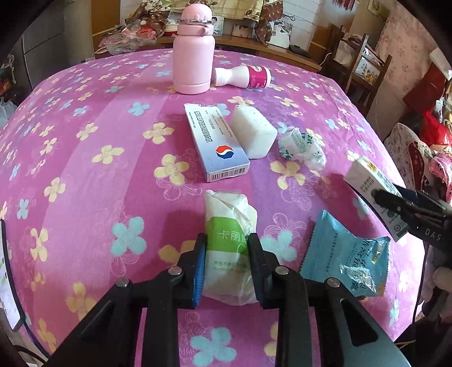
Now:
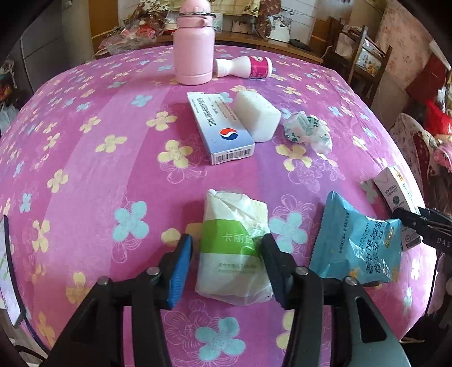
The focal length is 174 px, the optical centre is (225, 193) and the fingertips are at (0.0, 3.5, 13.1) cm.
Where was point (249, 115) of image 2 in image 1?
[245, 132]
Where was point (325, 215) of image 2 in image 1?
[315, 234]
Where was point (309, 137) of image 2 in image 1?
[302, 155]
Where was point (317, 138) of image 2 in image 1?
[310, 156]
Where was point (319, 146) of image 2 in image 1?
[312, 163]
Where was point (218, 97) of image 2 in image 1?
[216, 110]
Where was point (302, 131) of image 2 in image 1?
[295, 149]
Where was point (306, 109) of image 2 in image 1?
[302, 123]
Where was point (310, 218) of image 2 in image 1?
[300, 237]
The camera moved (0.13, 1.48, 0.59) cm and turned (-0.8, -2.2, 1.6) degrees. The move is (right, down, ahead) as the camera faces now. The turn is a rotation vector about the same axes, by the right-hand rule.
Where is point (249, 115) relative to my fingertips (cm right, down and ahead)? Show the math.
In image 1: (245, 132)
Lens distortion: too large to triangulate
Depth by eye ≈ 16.8 cm
Right of the camera ≈ 2.5 cm
Down from the camera ≈ -8.3 cm
Offset = (right, down, depth) - fingertips = (2.5, -8.3, 16.8) - (0.0, 3.5, 13.1) = (2.5, -11.8, 3.7) cm
Is that point where the fingertips would close? no
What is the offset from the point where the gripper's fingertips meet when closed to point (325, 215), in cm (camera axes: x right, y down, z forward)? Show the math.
In image 1: (315, 234)
Lens distortion: too large to triangulate
Depth by eye ≈ 14.3 cm
Right of the camera ≈ 9.4 cm
Down from the camera ≈ 2.0 cm
Offset = (right, down, depth) - fingertips = (9.4, 2.0, 14.3) - (0.0, 3.5, 13.1) = (9.4, -1.5, 1.2) cm
Is that point where the fingertips would close? no
